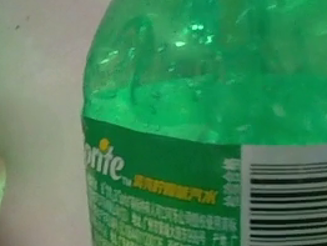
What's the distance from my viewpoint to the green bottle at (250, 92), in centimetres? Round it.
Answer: 7 centimetres
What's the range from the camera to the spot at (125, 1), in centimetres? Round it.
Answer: 9 centimetres
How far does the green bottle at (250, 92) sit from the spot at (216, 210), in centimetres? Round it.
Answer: 2 centimetres
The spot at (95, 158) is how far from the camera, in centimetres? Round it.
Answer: 8 centimetres
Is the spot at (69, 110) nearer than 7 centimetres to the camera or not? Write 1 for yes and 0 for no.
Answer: 0
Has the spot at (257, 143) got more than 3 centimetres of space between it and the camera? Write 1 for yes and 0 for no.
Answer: 1
